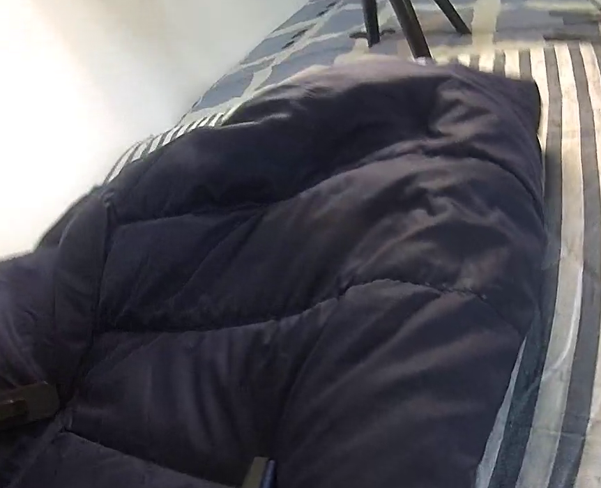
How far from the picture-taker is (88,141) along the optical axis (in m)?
0.533

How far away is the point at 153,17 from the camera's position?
23.20 inches

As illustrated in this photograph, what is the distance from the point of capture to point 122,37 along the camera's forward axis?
0.556 m

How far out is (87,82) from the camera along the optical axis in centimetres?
52.3

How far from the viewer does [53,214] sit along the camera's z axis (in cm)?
49.4

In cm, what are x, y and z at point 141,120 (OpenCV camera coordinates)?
(-23.5, -19.7, 60.0)

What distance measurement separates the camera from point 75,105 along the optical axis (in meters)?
0.514

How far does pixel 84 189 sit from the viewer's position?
52.7cm

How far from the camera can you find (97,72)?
535 mm

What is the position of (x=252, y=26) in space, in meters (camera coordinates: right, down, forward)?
(-0.095, -0.429, 0.754)

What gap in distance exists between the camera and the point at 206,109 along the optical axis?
605mm
